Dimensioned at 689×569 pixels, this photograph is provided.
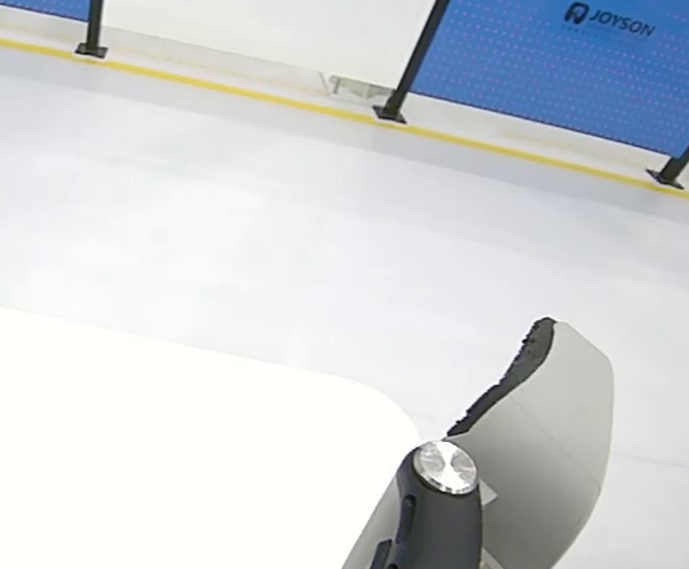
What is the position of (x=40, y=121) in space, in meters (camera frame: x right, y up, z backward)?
(-1.036, 0.553, -1.863)

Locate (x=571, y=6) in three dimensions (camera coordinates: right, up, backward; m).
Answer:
(0.920, 1.148, -2.842)

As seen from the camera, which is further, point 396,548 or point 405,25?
point 405,25

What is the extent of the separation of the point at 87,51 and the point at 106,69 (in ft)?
0.57

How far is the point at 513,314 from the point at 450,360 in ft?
1.19

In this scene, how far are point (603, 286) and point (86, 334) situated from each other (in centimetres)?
215.6

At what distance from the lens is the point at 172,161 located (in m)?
1.95

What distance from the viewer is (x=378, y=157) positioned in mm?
2495

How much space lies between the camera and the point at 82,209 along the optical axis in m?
1.61

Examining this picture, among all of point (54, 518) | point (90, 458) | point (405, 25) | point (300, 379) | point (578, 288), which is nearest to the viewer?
point (54, 518)

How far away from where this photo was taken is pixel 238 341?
4.834 ft

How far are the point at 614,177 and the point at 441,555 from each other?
10.965 ft

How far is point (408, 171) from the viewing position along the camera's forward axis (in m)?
2.50

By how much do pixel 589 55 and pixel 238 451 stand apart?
3028mm

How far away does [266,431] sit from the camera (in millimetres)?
429

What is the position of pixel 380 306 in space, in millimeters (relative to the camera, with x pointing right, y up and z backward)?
(76, -80, -1787)

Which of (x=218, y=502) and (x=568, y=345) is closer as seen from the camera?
(x=568, y=345)

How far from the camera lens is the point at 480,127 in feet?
10.06

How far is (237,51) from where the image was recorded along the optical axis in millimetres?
2632

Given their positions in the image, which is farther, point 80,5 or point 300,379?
point 80,5

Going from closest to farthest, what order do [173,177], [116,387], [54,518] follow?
[54,518] < [116,387] < [173,177]

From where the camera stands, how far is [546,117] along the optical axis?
3168 mm

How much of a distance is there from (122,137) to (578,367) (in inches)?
82.06
